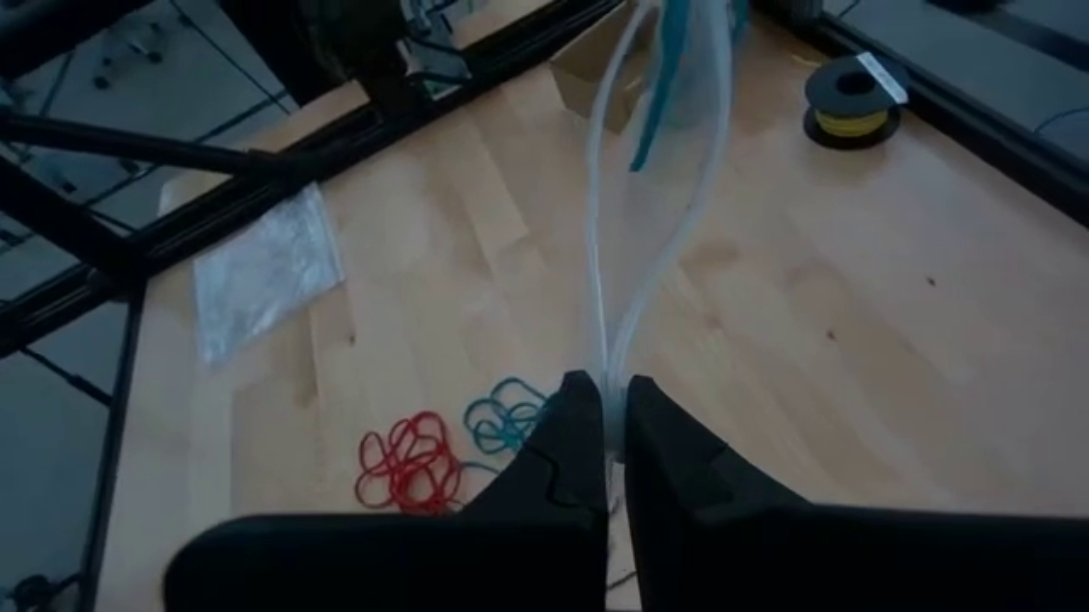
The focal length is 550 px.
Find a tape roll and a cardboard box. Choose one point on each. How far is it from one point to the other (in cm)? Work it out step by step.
Tape roll: at (856, 87), depth ≈ 41.0 cm
Cardboard box: at (581, 62), depth ≈ 52.8 cm
Gap in the image plane ≈ 21.2 cm
Depth gap = 52.8 - 41.0 = 11.8 cm
Total distance = sqrt(gap in the image plane^2 + depth gap^2) = sqrt(21.2^2 + 11.8^2) = 24.3 cm
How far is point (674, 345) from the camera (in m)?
0.373
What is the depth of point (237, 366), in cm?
50.0
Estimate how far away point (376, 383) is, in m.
0.437
